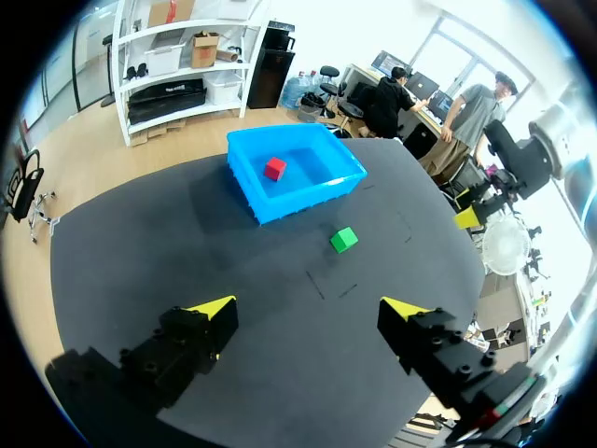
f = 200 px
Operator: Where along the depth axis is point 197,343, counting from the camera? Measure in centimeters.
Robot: Roughly 6.0 cm
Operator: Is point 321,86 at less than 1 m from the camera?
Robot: Nope
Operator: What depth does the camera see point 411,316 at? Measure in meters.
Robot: Roughly 0.073 m
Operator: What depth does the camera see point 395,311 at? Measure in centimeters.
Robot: Roughly 8.6 cm
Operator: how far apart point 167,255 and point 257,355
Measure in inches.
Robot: Roughly 7.5 in
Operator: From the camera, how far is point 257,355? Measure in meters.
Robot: Roughly 0.216 m
